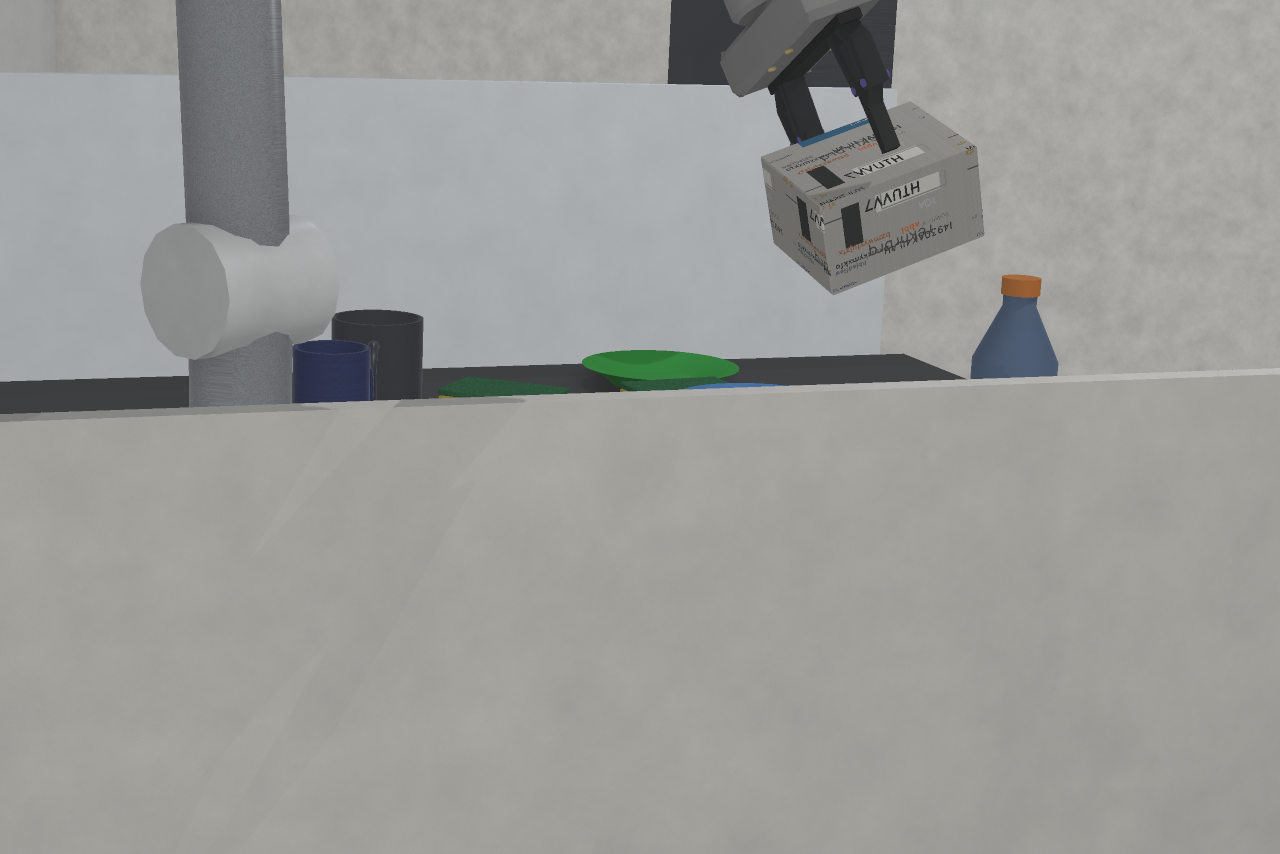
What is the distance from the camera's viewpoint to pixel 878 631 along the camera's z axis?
140.5 centimetres

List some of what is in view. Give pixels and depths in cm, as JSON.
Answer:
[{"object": "box", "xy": [873, 198], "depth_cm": 114.8}]

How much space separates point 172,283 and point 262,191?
0.092 m

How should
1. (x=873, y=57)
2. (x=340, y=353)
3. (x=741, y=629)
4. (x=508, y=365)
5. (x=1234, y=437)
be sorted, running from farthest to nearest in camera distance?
(x=508, y=365) → (x=340, y=353) → (x=1234, y=437) → (x=741, y=629) → (x=873, y=57)

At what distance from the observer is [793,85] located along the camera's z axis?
1236mm

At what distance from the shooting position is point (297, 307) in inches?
59.92

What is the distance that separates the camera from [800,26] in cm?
113.6

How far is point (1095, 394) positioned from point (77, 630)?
67.9 centimetres

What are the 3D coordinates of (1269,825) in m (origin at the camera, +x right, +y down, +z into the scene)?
(0.466, 0.295, 1.563)

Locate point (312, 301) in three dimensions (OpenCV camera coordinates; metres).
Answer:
(-0.237, -0.091, 1.532)

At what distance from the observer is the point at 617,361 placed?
2.273 metres

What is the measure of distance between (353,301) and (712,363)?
0.397 meters

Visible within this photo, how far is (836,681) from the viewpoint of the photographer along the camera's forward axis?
1.402 metres

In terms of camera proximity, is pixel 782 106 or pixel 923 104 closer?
pixel 782 106

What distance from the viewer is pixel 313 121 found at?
7.351 feet

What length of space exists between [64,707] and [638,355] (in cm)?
114.9

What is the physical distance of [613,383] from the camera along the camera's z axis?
2.207 m

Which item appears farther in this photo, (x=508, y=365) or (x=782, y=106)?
(x=508, y=365)
